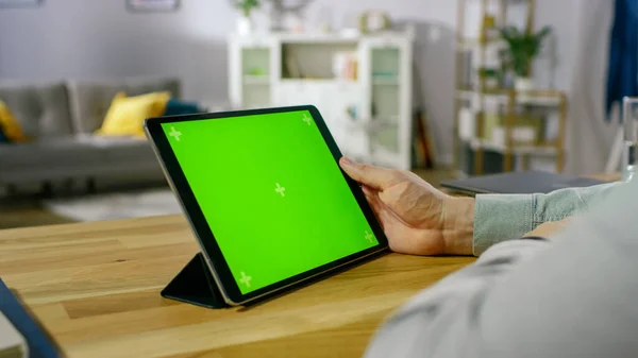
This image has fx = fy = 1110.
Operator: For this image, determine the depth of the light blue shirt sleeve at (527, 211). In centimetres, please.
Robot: Roughly 139 centimetres.
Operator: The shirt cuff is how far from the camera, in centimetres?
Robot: Roughly 139 centimetres.
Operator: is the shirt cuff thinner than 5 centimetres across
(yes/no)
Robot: No.
